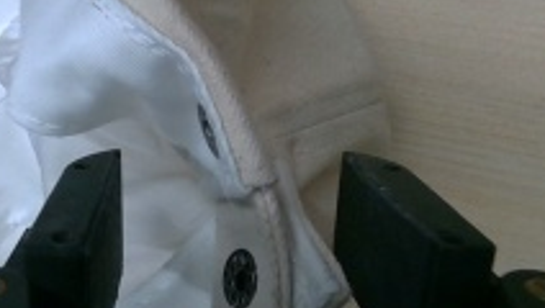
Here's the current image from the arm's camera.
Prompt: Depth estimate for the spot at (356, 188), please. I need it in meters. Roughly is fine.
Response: 0.10 meters

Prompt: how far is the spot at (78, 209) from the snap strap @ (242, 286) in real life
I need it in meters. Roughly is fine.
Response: 0.03 meters

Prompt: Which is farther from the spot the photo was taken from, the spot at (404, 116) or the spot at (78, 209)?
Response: The spot at (404, 116)

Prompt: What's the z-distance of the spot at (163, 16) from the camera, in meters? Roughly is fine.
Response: 0.07 meters

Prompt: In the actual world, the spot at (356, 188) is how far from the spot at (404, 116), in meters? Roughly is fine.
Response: 0.08 meters

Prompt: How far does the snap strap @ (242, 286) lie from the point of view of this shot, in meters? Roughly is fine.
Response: 0.09 meters

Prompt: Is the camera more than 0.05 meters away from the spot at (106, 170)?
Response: Yes

